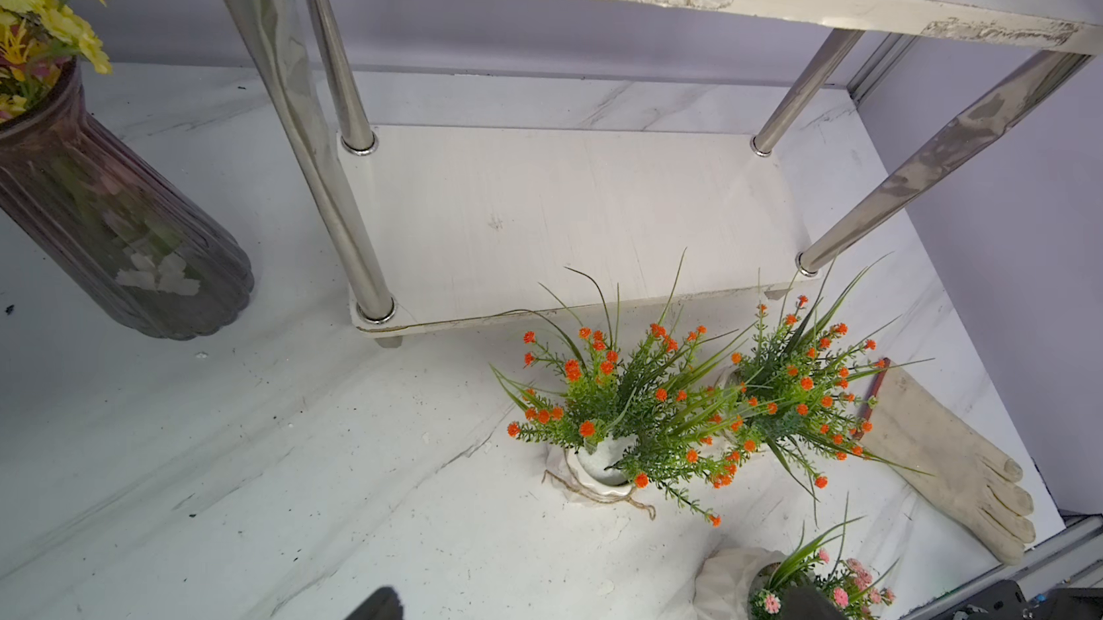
- Between the beige glove near (x=919, y=434) and the white pot near (x=729, y=572), how far is it? I need it in inches. Number only.
= 13.6
- What is the length of the beige glove near (x=919, y=434) at its widest or tallest, whichever is longer? I need it in inches. Number only.
= 9.4
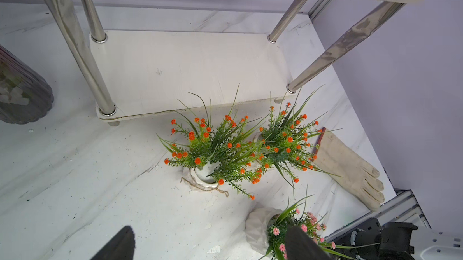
- Between the beige glove near (x=338, y=161) and the white pot near (x=258, y=220), how far is it? I need it in inches. Number only.
= 13.7
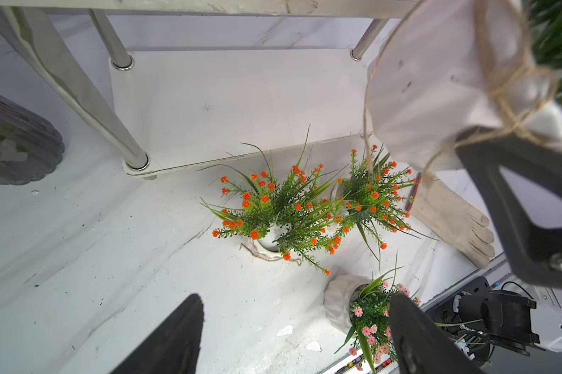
- Between the beige glove near (x=442, y=210) and the white pot near (x=343, y=285), how far is it? I need it in inches. Number only.
= 13.4
